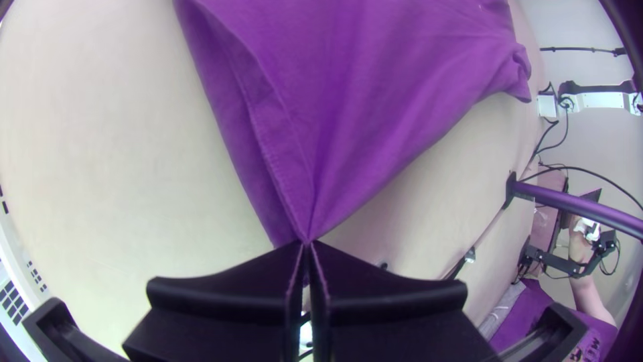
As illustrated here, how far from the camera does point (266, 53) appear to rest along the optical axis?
0.128 meters

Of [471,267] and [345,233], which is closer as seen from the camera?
[345,233]

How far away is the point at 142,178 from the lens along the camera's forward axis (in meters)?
0.124

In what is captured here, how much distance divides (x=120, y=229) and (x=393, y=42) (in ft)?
0.842

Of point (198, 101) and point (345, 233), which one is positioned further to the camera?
point (345, 233)

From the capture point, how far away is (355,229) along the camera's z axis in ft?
0.599

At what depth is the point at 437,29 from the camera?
17.2 cm

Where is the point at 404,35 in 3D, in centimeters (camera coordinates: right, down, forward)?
(8.9, -13.5, 16.1)

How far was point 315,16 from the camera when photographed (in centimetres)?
13.4

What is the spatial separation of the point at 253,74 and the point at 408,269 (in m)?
0.229

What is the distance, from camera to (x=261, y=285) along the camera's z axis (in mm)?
52

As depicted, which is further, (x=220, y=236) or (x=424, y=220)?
(x=424, y=220)

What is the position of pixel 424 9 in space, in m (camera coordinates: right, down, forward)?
(0.126, -0.186, 0.166)

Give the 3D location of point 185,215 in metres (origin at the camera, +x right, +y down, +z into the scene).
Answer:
(-0.079, 0.020, 0.138)

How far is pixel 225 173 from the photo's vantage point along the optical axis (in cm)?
14.2

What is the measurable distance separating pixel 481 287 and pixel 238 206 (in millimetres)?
460

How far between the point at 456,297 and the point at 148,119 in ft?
0.555

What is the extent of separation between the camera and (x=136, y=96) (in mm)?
112

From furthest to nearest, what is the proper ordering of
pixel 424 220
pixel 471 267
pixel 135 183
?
1. pixel 471 267
2. pixel 424 220
3. pixel 135 183

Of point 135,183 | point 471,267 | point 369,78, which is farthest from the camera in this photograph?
point 471,267

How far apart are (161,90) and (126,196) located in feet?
0.243

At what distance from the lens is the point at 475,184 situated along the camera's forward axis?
236 mm

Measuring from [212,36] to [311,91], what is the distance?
0.076 meters
